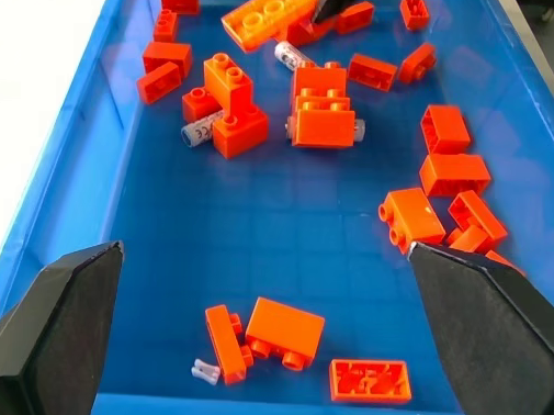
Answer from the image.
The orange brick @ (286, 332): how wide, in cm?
2.0 cm
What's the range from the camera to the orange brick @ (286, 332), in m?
0.177 m
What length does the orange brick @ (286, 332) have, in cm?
2.9 cm
